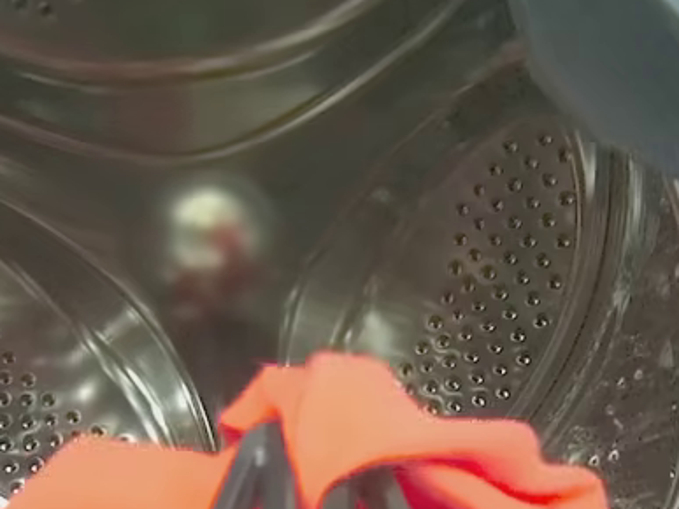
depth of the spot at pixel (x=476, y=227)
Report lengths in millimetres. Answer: 484
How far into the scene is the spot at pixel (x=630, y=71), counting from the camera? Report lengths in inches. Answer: 7.0
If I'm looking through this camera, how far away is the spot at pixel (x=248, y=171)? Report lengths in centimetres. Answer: 45.5
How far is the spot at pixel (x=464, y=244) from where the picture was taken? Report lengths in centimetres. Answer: 48.7
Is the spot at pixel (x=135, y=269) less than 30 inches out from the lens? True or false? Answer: True.
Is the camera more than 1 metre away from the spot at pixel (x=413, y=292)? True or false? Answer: False.
